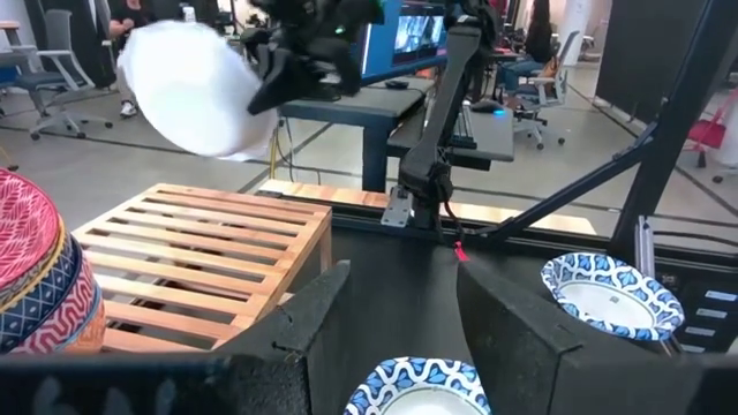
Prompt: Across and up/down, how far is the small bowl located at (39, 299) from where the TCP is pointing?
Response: Move 174 millimeters to the left and 48 millimeters down to align with the small bowl located at (39, 299).

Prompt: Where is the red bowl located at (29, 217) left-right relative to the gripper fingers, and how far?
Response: It's 195 millimeters to the left.

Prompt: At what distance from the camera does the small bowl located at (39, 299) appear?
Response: Somewhere near 182 millimeters.

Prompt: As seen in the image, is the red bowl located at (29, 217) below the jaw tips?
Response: No.

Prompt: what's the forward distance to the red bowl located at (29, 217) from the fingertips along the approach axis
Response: 88 millimeters or so.

